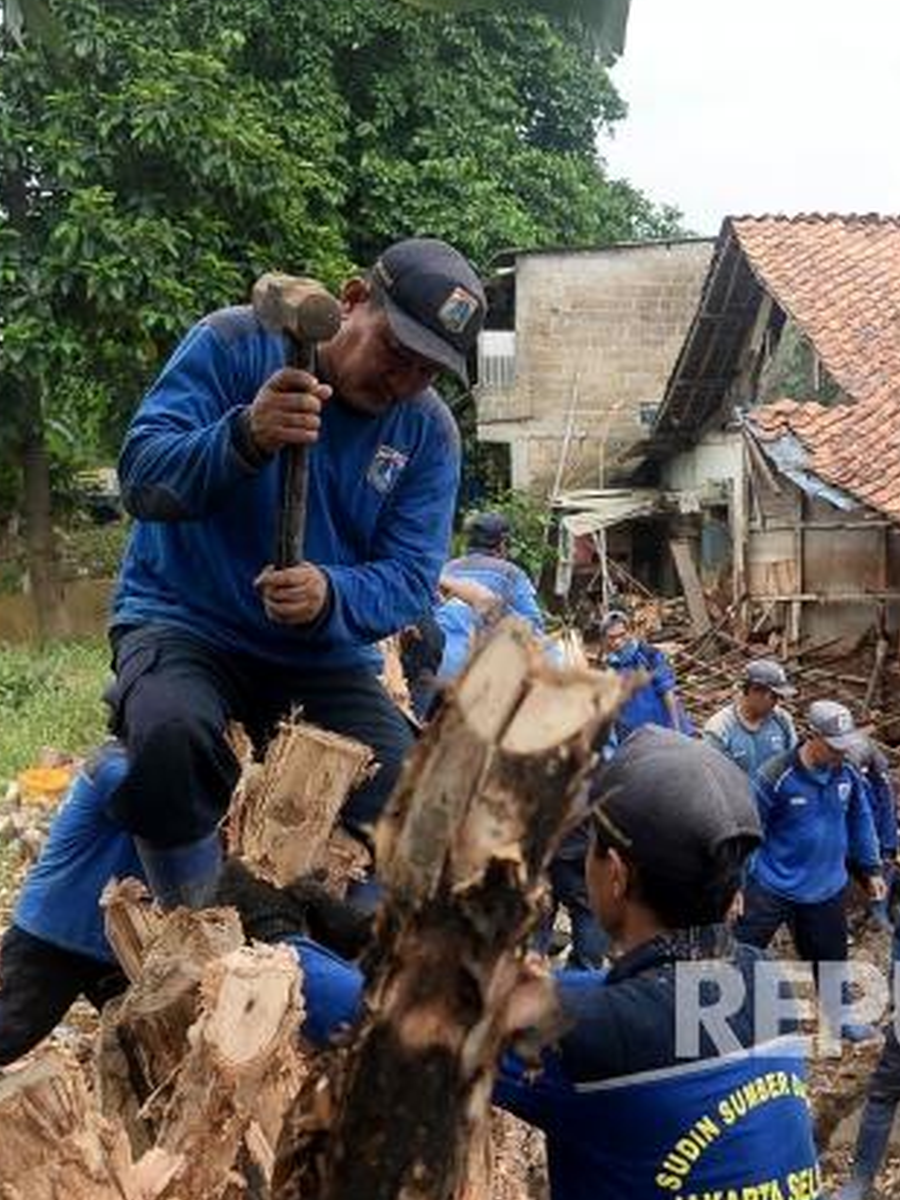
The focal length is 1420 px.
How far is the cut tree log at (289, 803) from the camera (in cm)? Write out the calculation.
Edges: (295, 722), (295, 880)
True size ~ 26.4 cm
Size in the image = 880 - 722 = 158 px
Distance from the camera = focal length * true size / size in the image = 1420 * 26.4 / 158 = 237.3 cm
